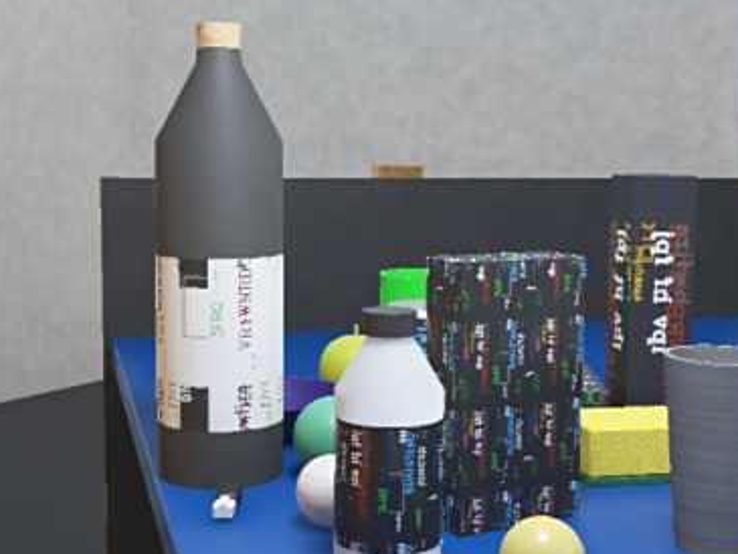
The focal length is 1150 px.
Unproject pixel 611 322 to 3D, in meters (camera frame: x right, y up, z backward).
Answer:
(0.191, -0.036, -0.913)

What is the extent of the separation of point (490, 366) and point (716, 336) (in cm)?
84.3

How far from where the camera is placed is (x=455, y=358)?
26.51 inches

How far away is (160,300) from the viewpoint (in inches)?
30.61

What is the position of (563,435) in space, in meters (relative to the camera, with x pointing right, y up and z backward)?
(0.119, -0.098, -0.712)

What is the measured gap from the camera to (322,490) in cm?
67.8

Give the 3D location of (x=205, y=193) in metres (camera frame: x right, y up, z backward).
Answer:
(-0.107, 0.055, -0.749)

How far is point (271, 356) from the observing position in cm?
78.2

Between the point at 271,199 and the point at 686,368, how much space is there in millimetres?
293

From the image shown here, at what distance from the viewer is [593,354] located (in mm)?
1303

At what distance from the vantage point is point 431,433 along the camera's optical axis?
0.609 m

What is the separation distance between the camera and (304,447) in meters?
0.780

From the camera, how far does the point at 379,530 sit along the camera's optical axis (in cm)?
60.5

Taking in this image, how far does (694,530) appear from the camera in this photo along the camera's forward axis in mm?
650

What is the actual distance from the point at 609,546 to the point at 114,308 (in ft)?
2.789
